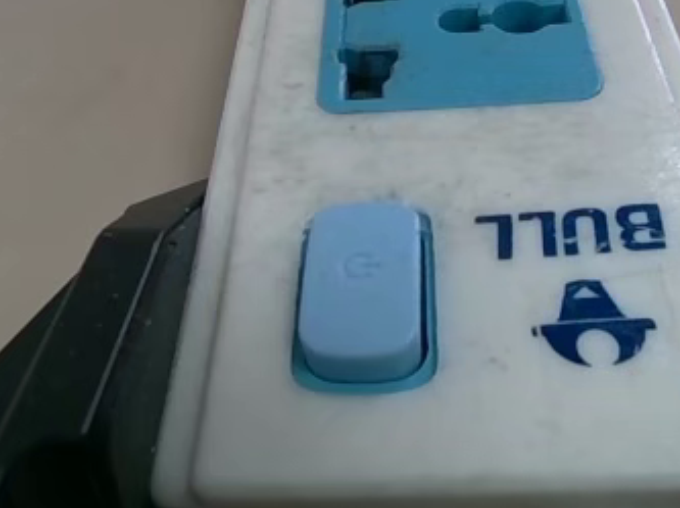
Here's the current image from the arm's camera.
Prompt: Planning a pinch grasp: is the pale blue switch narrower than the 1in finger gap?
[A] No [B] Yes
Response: B

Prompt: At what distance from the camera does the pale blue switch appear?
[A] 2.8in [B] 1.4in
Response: A

